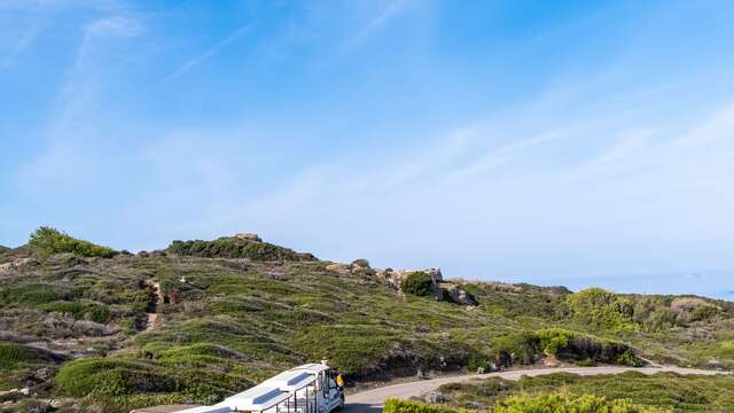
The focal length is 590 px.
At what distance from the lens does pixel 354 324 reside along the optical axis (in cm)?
4169

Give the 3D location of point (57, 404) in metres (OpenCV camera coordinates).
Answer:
(-10.10, 6.47, 19.33)

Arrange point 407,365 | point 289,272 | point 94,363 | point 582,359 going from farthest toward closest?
point 289,272, point 582,359, point 407,365, point 94,363

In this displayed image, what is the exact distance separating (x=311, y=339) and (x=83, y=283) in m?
23.8

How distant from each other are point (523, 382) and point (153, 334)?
810 inches

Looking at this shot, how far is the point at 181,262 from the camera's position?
68125 mm

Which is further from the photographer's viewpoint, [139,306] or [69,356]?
[139,306]

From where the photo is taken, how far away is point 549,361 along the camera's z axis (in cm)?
3972

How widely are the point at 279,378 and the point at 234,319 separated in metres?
20.7

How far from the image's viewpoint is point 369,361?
31.5 meters

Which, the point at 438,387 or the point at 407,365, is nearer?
the point at 438,387

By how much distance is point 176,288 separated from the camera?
48250 mm

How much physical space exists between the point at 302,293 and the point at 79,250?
127ft

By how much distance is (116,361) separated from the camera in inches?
891

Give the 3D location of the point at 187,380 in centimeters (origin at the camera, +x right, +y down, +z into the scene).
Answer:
(-666, 645, 2195)

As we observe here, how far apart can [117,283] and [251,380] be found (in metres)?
29.2

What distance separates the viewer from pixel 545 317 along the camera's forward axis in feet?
240

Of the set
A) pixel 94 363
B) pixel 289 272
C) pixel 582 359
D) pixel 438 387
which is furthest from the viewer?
pixel 289 272

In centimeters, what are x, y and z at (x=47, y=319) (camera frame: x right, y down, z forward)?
(-1916, 678, 3547)

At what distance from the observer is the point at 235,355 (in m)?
30.1

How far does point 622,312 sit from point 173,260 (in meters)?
56.2

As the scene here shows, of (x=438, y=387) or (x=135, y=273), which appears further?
(x=135, y=273)

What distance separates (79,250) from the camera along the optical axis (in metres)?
76.6
